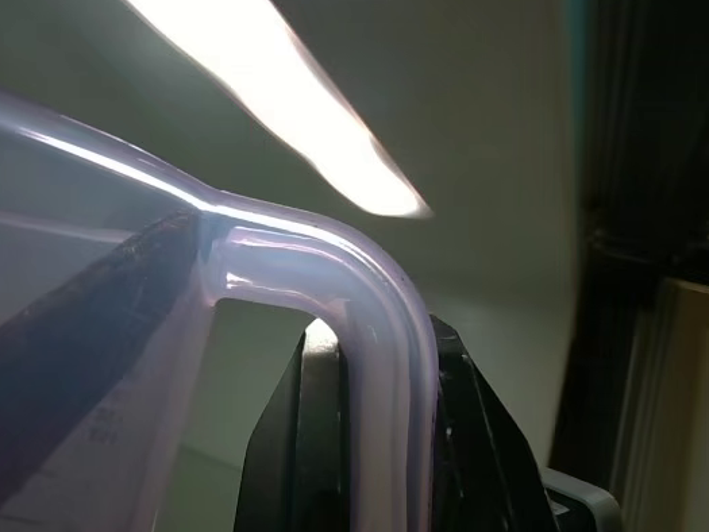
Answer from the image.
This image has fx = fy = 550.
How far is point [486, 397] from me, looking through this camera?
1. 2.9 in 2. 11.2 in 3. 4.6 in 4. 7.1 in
1
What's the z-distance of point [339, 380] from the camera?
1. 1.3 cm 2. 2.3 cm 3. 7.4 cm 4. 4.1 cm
3
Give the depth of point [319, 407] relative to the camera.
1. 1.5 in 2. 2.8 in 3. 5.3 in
2
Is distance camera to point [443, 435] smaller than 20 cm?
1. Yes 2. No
1
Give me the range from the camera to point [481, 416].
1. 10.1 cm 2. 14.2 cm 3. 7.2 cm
3
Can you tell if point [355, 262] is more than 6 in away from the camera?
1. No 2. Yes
1
